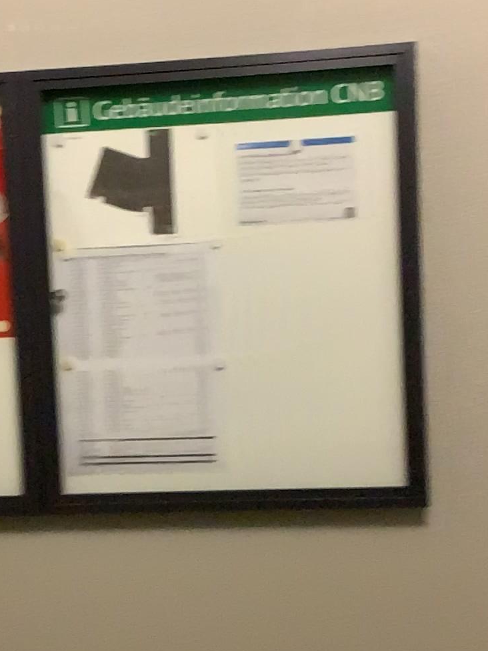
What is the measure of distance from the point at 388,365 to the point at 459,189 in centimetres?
46

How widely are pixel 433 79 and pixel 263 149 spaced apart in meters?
0.44

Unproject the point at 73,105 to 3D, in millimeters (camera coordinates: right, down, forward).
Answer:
(-428, -555, 2647)

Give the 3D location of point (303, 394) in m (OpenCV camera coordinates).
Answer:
(0.15, 0.17, 2.68)

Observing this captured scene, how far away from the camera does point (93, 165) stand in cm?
266

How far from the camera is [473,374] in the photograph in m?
2.67

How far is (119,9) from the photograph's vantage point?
2633 millimetres

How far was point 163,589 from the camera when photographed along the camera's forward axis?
274 cm

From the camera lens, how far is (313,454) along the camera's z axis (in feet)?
8.83

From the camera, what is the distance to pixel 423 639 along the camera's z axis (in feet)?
8.92

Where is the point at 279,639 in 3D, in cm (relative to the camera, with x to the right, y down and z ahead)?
(9, 81, 273)

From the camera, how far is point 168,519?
272cm

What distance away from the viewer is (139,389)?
269 centimetres

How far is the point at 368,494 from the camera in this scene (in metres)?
2.66
